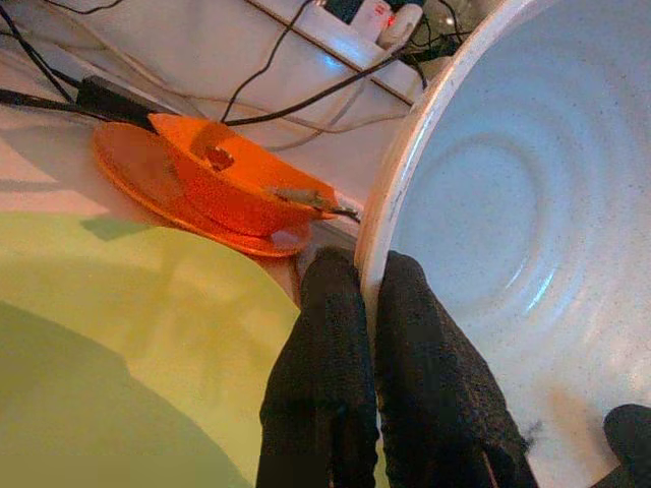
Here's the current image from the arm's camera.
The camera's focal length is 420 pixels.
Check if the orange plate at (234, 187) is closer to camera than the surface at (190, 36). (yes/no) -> Yes
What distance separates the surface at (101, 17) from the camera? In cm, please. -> About 47.4 centimeters
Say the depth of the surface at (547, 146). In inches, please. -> About 5.7 inches
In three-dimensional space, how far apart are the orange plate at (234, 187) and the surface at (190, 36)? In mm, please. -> About 298 millimeters
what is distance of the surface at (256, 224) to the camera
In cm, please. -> About 35.4 centimeters
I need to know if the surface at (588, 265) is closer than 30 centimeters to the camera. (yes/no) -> Yes
